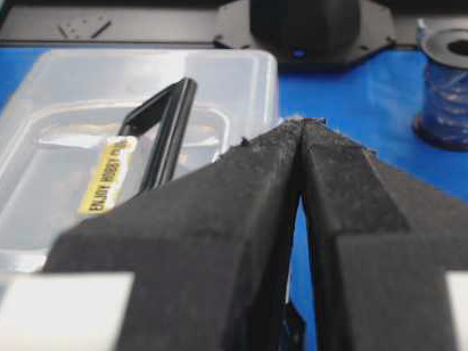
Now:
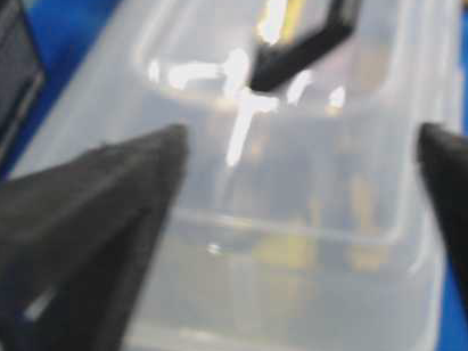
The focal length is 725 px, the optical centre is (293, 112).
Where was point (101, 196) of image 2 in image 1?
on the gripper
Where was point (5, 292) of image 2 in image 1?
on the gripper
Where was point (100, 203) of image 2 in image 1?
on the gripper
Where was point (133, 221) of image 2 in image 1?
on the gripper
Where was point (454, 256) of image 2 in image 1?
on the gripper
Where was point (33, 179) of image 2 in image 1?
on the gripper
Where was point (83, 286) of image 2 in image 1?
on the gripper
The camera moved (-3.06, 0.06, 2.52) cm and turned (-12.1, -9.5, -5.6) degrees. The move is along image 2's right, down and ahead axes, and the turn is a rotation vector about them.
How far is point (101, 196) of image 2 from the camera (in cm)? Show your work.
Same point in image 1: it moves with the camera, so can't triangulate
Depth by eye ≈ 11.7 cm
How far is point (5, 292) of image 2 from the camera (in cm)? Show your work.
Same point in image 1: it moves with the camera, so can't triangulate
Depth by eye ≈ 8.9 cm
